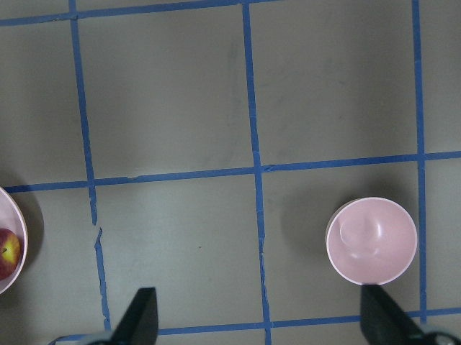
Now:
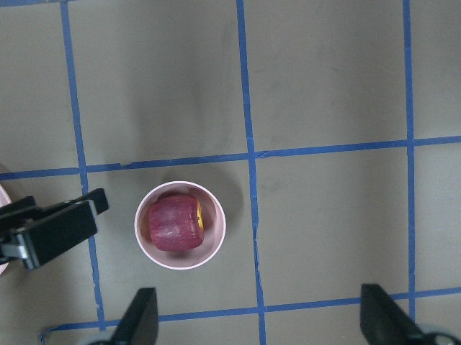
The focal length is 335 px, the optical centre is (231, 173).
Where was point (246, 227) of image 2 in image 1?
[252, 241]
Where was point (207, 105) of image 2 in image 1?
[214, 119]
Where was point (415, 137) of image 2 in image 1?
[426, 151]
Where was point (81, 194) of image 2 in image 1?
[88, 207]
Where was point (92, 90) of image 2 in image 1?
[101, 105]
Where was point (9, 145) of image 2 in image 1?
[20, 159]
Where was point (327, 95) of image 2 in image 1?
[334, 108]
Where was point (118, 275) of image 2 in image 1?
[125, 287]
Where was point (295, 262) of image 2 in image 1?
[302, 278]
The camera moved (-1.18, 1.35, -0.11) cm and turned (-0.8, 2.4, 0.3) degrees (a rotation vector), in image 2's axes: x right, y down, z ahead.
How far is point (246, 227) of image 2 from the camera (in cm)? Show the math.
Same point in image 1: (252, 241)
Lens distortion: small
Corrected for the turn = (252, 241) rotated by (0.8, -2.4, -0.3) degrees = (238, 236)
Disparity in y = 236 - 227 = 9 px, too small to triangulate
Estimated depth ≈ 49.9 cm
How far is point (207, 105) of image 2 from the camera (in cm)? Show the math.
Same point in image 1: (214, 119)
Lens distortion: small
Corrected for the turn = (214, 119) rotated by (0.8, -2.4, -0.3) degrees = (200, 114)
Disparity in y = 114 - 105 = 9 px, too small to triangulate
Estimated depth ≈ 47.8 cm
